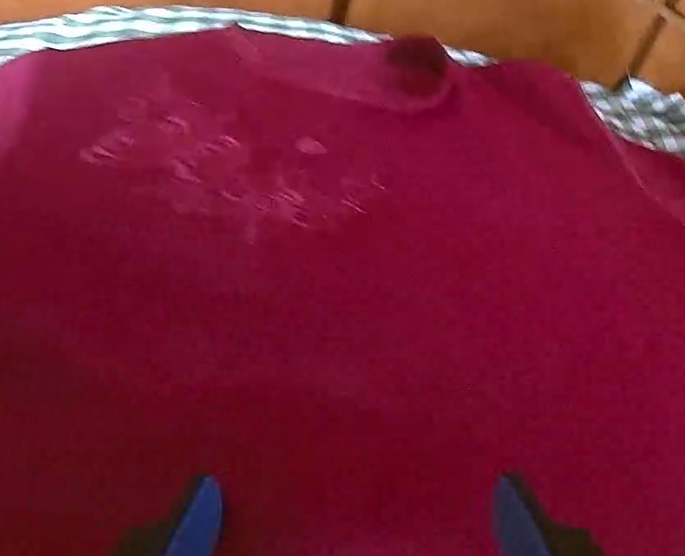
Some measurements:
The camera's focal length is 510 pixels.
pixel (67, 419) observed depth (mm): 128
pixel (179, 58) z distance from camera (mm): 269
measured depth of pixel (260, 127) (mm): 241
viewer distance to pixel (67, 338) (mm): 145
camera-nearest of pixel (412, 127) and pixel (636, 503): pixel (636, 503)
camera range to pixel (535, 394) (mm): 169
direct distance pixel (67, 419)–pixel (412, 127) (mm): 222
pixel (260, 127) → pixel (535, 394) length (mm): 175
